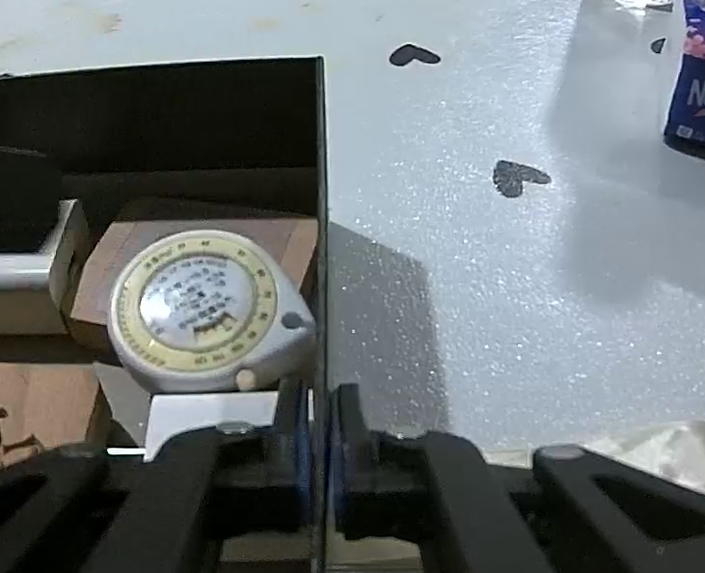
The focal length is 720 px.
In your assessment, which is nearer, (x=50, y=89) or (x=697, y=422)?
(x=697, y=422)

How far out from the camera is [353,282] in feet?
0.812

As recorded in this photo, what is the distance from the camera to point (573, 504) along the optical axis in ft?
0.253

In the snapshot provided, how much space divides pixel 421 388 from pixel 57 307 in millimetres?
116

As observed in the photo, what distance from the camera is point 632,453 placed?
0.185 m

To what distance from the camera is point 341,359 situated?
22.3 centimetres

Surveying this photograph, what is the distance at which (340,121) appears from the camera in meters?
0.322

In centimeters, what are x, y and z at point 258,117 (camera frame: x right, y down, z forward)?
(-3.2, -5.7, 23.7)

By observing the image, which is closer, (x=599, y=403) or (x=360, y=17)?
(x=599, y=403)

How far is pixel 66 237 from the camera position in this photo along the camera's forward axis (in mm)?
223

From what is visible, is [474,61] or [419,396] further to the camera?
[474,61]

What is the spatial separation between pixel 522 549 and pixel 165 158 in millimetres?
212

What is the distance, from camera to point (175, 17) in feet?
1.346

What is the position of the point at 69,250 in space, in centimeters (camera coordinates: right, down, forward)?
(-9.4, -1.1, 22.8)

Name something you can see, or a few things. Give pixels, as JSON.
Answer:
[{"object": "black box", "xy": [319, 171]}]

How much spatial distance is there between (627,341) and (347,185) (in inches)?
4.95

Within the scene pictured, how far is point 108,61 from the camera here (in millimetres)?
373

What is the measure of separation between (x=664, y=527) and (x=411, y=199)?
0.214 meters
